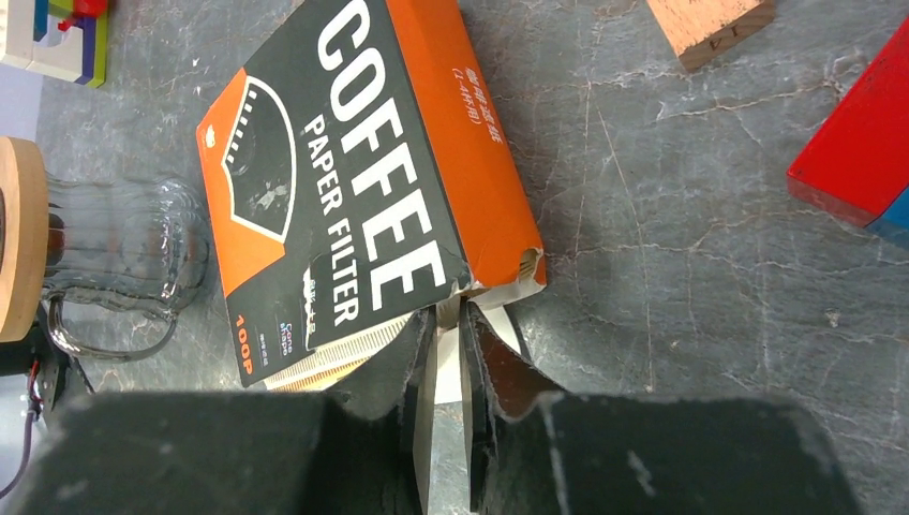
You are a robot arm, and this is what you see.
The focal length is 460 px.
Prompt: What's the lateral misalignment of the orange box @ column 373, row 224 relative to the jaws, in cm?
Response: Left by 2.4cm.

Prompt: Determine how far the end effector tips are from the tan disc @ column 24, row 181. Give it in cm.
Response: 24.8cm.

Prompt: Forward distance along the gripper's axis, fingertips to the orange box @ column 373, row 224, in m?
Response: 0.023m.

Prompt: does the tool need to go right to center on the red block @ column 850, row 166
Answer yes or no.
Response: Yes.

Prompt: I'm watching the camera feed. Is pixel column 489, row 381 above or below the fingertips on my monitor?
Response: Below.

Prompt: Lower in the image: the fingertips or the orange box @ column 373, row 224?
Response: The fingertips.

